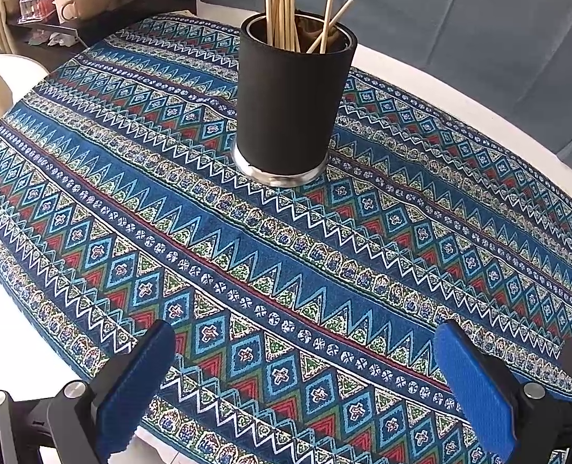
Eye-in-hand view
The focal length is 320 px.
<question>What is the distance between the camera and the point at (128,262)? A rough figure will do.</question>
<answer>29 cm</answer>
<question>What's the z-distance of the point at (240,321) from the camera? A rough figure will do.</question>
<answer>28 cm</answer>
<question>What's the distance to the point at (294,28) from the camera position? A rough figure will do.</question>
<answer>28 cm</answer>
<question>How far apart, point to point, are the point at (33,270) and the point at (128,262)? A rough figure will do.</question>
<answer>12 cm</answer>
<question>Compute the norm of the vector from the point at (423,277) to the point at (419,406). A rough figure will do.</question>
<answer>14 cm</answer>
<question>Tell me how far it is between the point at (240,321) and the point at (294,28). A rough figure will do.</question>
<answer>29 cm</answer>
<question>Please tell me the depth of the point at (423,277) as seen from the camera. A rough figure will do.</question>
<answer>32 cm</answer>
